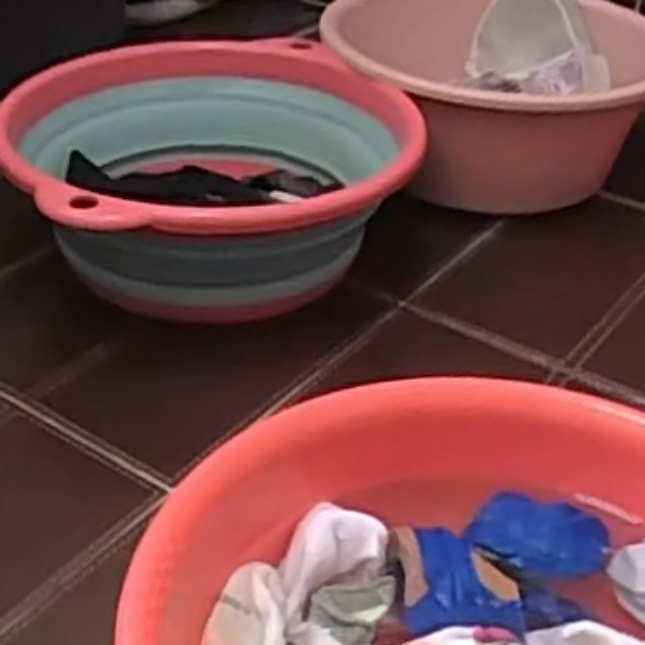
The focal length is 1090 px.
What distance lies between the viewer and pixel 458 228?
3.434ft

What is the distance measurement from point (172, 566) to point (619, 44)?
0.902 meters

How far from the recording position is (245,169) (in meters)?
1.071

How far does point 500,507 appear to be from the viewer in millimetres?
631

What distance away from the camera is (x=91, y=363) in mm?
841

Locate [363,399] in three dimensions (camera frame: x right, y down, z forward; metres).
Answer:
(0.023, 0.045, 0.634)

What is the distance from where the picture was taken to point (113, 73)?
1.022 metres

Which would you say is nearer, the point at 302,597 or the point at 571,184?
the point at 302,597

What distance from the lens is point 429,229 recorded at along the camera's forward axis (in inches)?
40.57

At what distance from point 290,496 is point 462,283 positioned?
0.413 meters

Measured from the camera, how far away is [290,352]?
889 millimetres

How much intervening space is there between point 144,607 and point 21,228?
635mm

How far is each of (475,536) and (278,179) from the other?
21.12 inches

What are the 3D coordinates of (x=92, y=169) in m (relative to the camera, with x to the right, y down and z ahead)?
(-0.217, -0.145, 1.015)

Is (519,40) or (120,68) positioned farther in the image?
(519,40)

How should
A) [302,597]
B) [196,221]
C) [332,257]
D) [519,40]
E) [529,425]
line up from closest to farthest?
1. [302,597]
2. [529,425]
3. [196,221]
4. [332,257]
5. [519,40]

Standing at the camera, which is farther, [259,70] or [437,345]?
[259,70]

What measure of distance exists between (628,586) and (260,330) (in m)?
0.389

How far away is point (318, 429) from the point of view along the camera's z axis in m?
0.625

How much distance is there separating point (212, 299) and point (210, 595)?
0.331 meters

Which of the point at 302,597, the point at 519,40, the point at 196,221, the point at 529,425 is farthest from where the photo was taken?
the point at 519,40

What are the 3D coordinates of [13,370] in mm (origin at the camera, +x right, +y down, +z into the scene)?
(-254, 39, 880)

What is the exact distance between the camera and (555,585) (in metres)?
0.613
